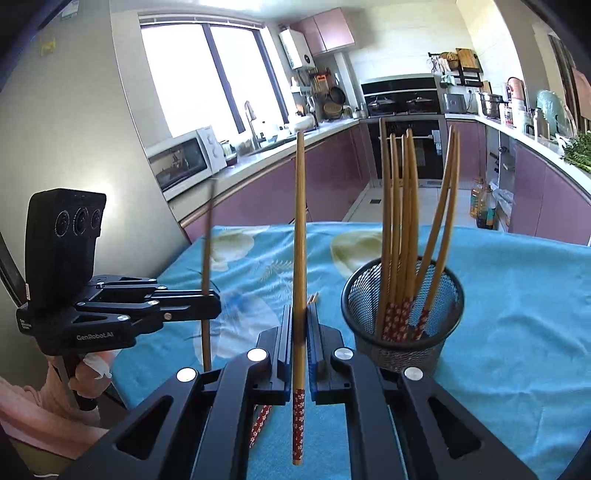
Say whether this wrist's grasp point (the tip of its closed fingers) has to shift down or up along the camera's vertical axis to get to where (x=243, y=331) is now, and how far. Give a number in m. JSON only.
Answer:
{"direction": "down", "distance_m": 0.065}

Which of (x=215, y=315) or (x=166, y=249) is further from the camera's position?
(x=166, y=249)

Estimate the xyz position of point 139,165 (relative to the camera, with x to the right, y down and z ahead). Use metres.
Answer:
(-0.411, -0.235, 0.451)

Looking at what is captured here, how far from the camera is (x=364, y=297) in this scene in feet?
0.57

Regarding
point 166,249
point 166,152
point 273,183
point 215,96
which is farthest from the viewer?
point 215,96

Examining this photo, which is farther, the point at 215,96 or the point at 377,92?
the point at 377,92

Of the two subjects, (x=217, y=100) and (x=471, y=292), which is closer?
(x=471, y=292)

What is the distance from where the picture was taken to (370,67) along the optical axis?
1.90 meters

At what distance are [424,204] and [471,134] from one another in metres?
0.91

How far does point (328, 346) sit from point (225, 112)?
1.94 m

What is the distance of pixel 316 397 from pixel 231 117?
6.503ft

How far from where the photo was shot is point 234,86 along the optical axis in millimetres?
1519

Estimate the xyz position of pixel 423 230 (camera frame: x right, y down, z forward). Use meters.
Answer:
(0.200, -0.039, 0.321)

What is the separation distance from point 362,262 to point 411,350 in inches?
8.82

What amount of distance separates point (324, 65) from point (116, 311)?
317.3cm

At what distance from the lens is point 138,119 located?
856mm

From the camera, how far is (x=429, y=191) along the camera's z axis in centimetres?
198.3

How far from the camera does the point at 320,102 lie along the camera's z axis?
7.427ft

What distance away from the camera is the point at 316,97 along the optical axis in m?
2.19

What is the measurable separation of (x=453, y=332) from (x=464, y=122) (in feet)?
7.46

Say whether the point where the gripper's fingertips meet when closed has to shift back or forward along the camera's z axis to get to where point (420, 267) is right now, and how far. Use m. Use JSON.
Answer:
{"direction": "forward", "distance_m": 0.029}

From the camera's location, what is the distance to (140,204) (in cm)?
47.3

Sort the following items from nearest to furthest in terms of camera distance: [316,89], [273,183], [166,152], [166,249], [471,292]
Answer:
[471,292] → [166,249] → [166,152] → [273,183] → [316,89]

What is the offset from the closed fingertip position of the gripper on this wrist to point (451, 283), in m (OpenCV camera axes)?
(0.112, -0.016, 0.009)

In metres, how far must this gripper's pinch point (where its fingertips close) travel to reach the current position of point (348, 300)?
0.04

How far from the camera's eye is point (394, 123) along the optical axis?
6.011 feet

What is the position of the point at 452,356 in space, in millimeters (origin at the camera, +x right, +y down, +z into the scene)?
(154, 100, 169)
